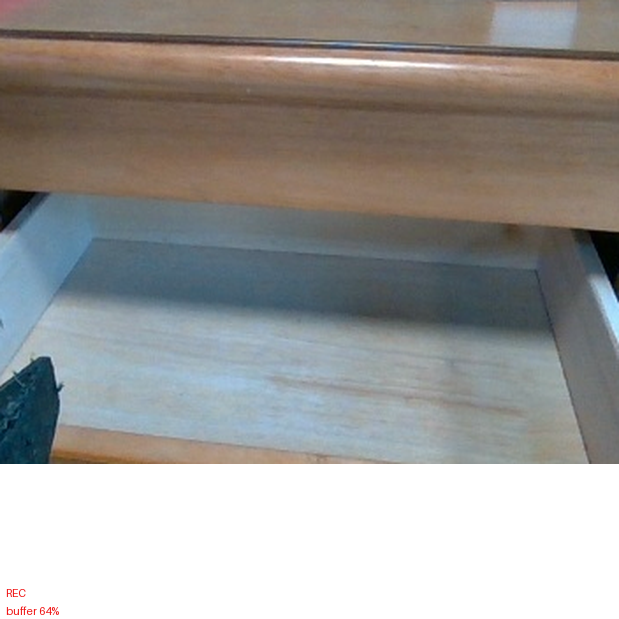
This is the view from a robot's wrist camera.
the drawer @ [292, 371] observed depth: 16.3 inches.
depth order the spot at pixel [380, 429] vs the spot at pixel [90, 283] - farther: The spot at pixel [90, 283].
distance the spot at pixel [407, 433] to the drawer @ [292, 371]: 3.0 inches.
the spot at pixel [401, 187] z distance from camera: 13.4 inches.
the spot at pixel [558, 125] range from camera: 12.4 inches.
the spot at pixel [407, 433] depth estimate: 14.8 inches.
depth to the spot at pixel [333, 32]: 12.5 inches.
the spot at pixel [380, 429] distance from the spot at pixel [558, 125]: 7.1 inches.
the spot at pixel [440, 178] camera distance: 13.2 inches.
